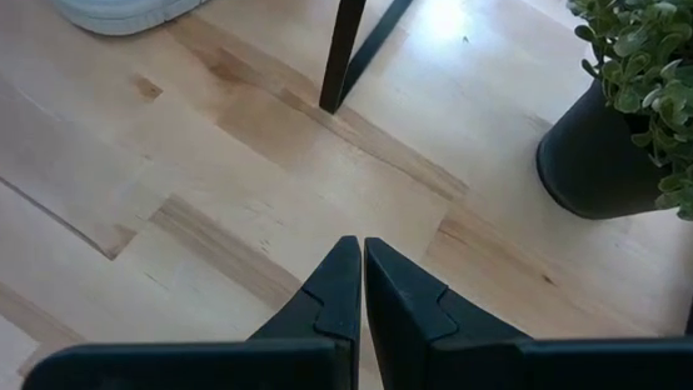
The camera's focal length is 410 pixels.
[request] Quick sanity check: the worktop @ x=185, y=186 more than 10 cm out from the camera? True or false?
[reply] true
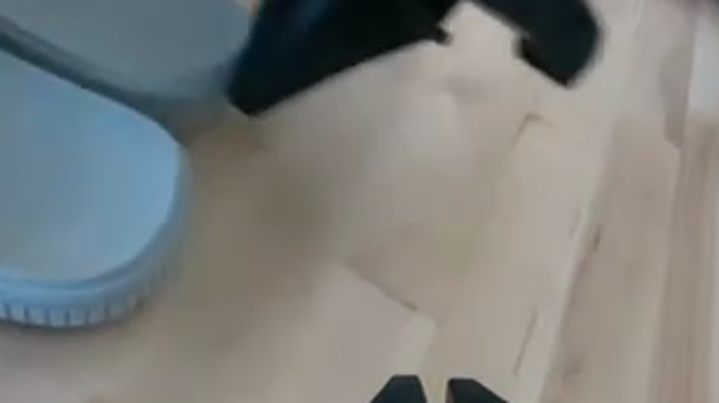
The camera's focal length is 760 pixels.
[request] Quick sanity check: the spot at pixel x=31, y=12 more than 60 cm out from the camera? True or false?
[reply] false
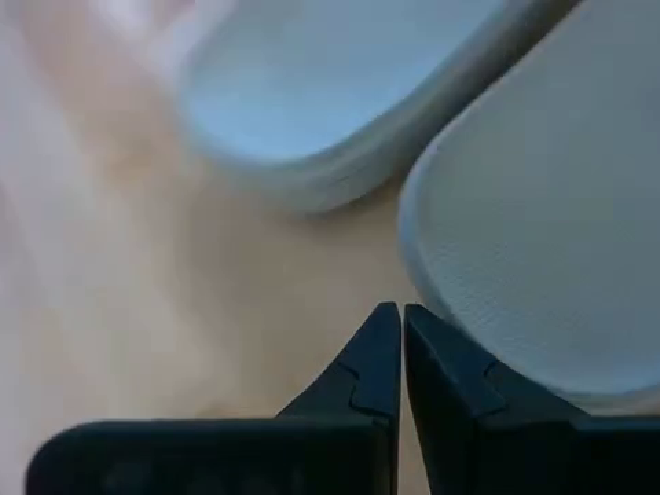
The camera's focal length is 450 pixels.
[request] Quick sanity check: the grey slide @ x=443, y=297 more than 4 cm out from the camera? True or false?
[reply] true
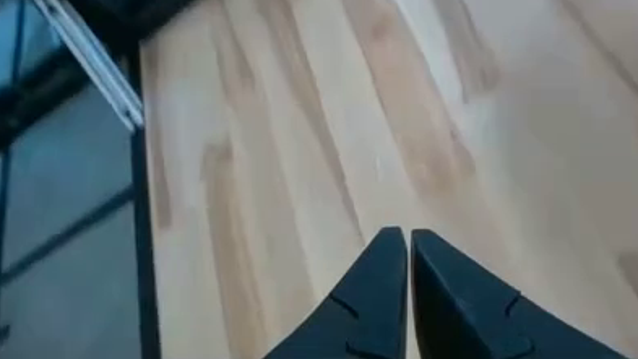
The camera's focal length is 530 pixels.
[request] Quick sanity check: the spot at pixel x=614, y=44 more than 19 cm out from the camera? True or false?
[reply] true
